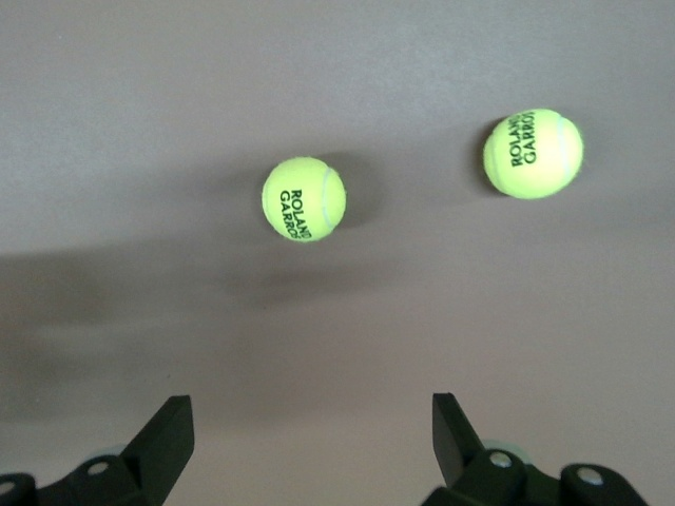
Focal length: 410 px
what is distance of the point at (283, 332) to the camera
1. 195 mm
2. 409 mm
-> 2
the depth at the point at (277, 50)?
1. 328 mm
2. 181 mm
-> 1
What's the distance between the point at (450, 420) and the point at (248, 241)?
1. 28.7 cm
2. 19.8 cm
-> 1
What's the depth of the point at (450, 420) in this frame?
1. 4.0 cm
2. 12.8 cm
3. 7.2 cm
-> 2
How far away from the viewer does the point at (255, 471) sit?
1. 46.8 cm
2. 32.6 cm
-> 1
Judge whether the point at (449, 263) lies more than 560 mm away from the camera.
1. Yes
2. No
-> 2
